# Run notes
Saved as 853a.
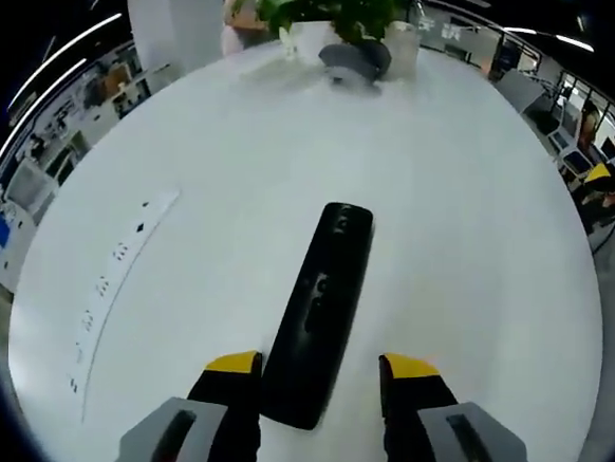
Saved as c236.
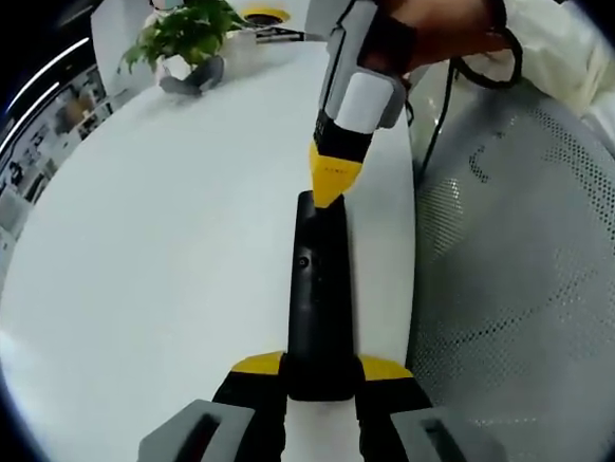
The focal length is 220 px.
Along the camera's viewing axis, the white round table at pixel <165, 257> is 7 inches out.
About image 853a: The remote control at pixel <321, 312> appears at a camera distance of 5 inches.
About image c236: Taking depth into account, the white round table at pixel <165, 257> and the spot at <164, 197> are 3 inches apart.
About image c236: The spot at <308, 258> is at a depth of 5 inches.
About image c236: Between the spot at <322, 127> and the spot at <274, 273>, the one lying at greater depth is the spot at <274, 273>.
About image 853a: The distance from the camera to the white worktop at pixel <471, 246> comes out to 6 inches.
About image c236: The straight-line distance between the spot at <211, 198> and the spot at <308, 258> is 5 inches.
